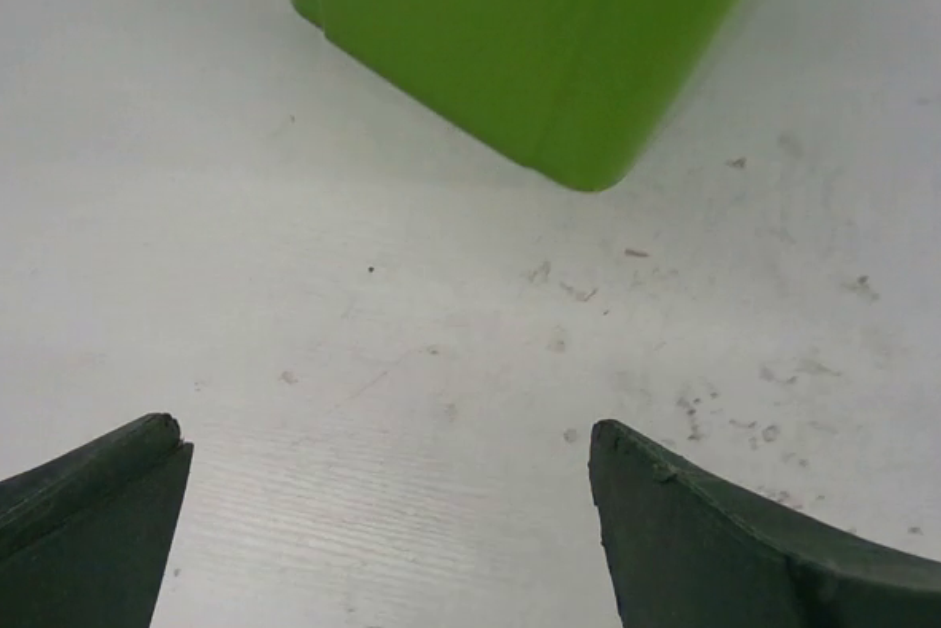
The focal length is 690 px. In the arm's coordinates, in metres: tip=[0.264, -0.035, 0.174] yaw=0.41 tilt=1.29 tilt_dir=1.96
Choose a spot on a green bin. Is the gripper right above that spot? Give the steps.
Green bin: pixel (543, 48)
Where the gripper would land: (369, 540)
Gap right in the picture ≈ 0.068 m
Gap up in the picture ≈ 0.202 m
Picture right, in the arm's axes = (cos(yaw), sin(yaw)) = (cos(0.41), sin(0.41)) = (0.917, 0.399)
Picture up, in the arm's axes = (-sin(yaw), cos(yaw)) = (-0.399, 0.917)
Move = gap right * picture right + gap up * picture up = 0.068 * (0.917, 0.399) + 0.202 * (-0.399, 0.917) = (-0.018, 0.212) m
New position = tip + move = (0.264, -0.035) + (-0.018, 0.212) = (0.246, 0.177) m
Length of the move = sqrt((-0.018)^2 + 0.212^2) = 0.213 m
Lined up (within 0.02 m)? 0.213 >= 0.02, so no
